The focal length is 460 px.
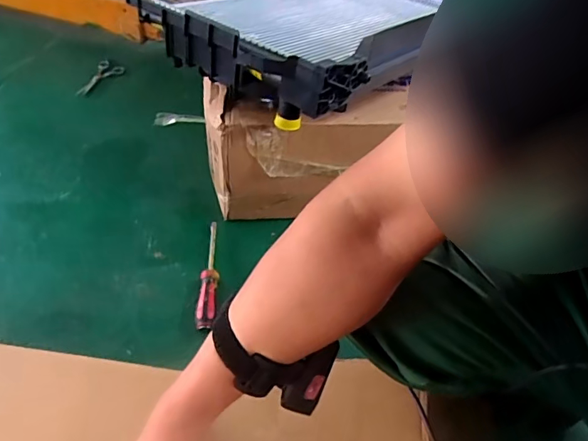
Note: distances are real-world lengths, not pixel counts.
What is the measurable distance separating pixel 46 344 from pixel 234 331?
445 mm

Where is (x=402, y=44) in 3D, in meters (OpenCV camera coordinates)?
(0.165, -0.268, 0.702)

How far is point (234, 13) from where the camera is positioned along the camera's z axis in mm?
869

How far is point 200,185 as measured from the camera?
0.875 m

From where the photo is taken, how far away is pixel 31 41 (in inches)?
44.55

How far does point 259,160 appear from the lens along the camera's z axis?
754mm

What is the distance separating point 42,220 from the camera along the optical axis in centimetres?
79.4

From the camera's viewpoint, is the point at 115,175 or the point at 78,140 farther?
the point at 78,140

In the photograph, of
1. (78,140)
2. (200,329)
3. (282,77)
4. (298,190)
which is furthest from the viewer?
(78,140)

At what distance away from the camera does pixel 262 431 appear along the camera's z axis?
473 mm

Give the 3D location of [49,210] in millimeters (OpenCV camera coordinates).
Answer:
(-420, -17, 807)

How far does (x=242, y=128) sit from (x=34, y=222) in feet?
1.295

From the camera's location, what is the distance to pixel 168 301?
28.99 inches

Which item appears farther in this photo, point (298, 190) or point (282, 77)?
point (298, 190)

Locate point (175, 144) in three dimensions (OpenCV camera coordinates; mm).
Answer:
(-241, -155, 948)

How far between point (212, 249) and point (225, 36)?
34.2cm

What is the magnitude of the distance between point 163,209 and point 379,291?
0.588 m

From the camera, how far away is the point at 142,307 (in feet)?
2.370

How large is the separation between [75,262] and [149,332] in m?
0.175

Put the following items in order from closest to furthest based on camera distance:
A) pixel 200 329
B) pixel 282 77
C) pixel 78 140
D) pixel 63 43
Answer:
pixel 282 77 < pixel 200 329 < pixel 78 140 < pixel 63 43

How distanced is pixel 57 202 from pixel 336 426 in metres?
0.628

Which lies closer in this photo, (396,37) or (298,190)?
(396,37)

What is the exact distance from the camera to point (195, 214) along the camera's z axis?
2.771 ft
